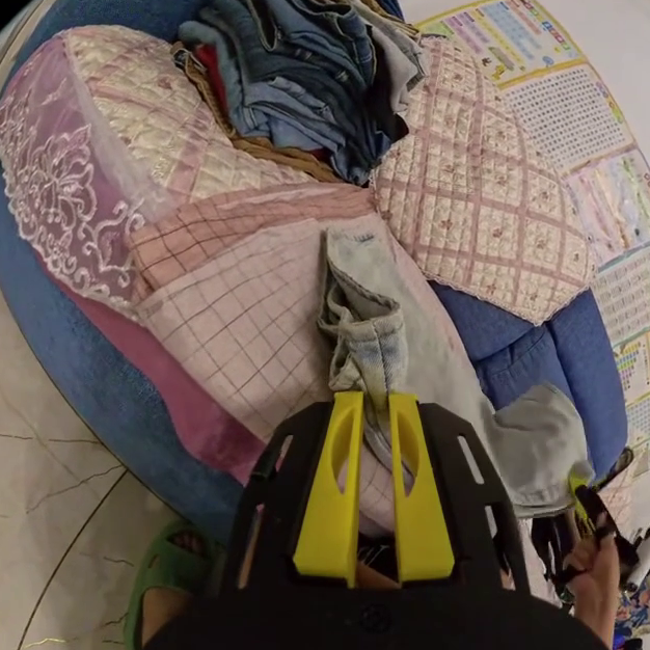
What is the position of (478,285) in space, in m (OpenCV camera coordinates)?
(0.549, -0.169, 0.987)

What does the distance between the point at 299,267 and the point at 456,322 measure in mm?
881

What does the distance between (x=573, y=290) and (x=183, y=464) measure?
149.8 centimetres

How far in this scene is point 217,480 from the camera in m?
0.447

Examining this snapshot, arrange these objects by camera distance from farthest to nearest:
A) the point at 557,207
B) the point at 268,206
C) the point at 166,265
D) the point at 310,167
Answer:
the point at 557,207, the point at 310,167, the point at 268,206, the point at 166,265

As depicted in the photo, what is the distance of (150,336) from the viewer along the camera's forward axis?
0.282 metres

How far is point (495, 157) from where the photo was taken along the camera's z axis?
91.3 centimetres

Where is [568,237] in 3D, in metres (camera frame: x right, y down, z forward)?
(0.965, -0.431, 0.933)

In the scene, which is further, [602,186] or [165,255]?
[602,186]

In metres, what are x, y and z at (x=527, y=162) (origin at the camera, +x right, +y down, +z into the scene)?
(0.747, -0.703, 0.914)

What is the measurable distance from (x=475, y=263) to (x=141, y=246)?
3.346 feet

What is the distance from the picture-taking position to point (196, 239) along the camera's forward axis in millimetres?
272

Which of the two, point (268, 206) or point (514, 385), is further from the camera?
point (514, 385)

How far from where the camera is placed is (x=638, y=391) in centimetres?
137.2

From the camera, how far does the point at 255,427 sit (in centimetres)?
25.1

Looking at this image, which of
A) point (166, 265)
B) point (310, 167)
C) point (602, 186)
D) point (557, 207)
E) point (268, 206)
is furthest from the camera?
point (602, 186)

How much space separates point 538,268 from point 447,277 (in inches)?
15.59

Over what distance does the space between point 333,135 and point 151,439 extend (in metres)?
0.770

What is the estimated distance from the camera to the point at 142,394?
1.236 feet

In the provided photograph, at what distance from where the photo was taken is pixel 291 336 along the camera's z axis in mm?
304

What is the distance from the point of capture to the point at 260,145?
55.0cm

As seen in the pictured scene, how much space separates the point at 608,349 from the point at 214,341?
1775 millimetres
